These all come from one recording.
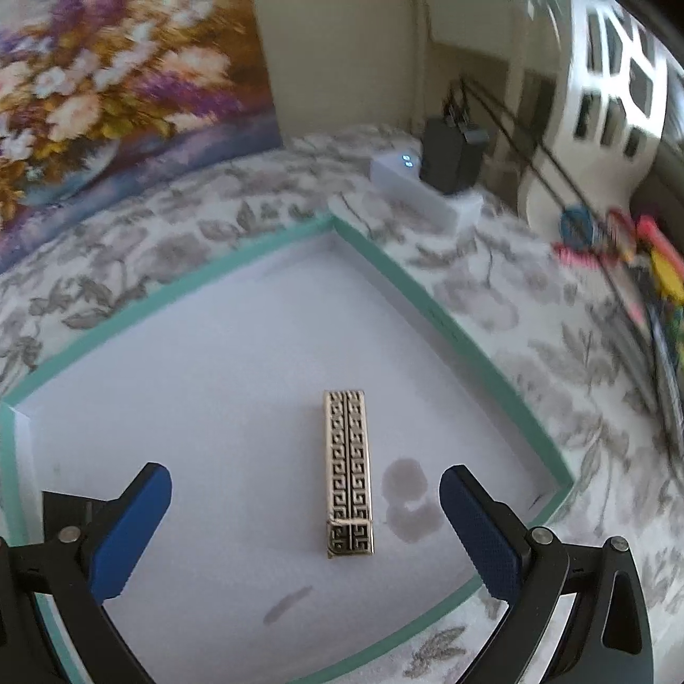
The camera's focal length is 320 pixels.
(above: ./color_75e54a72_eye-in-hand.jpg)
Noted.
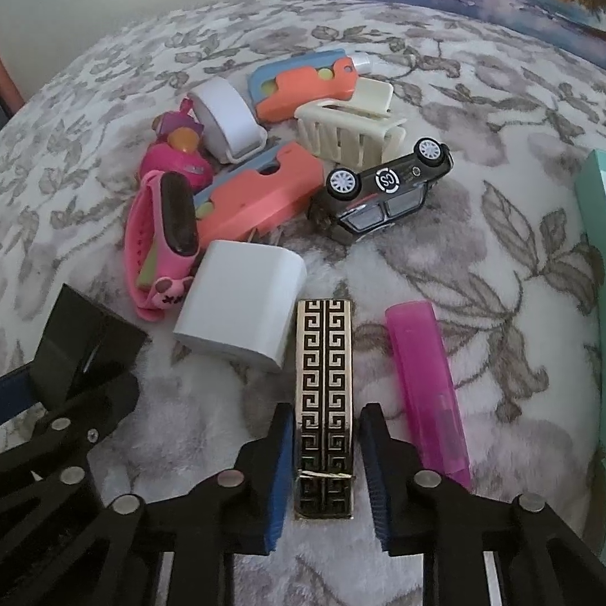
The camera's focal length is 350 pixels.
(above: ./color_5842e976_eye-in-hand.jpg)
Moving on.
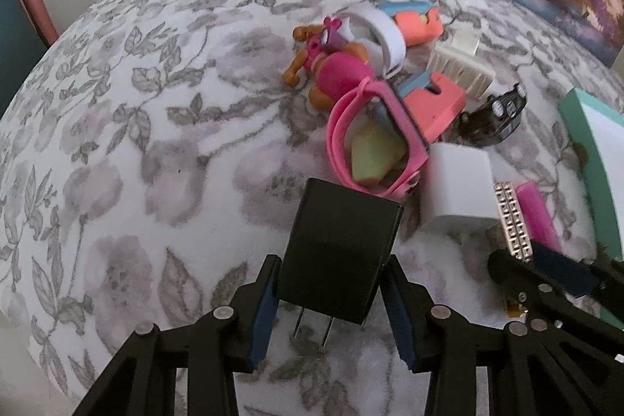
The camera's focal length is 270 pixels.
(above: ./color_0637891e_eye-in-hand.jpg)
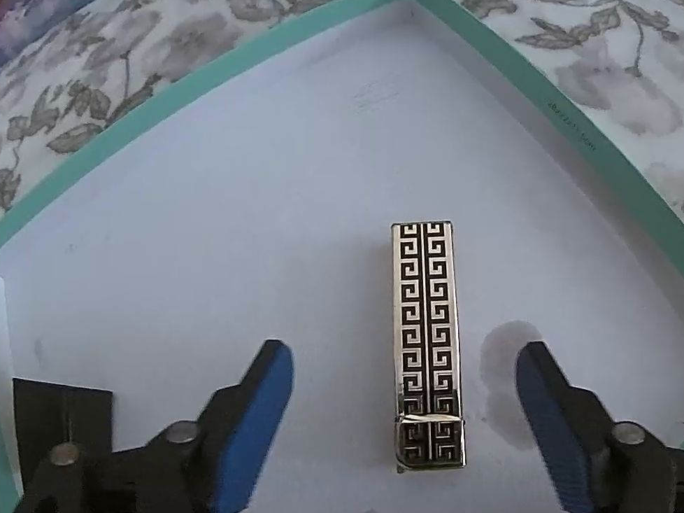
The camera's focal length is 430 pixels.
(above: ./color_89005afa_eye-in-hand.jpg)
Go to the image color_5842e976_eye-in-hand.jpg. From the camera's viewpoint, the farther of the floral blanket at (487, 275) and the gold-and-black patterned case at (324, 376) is the floral blanket.
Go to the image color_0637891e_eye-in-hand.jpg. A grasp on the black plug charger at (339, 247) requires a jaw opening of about 3.7 centimeters.
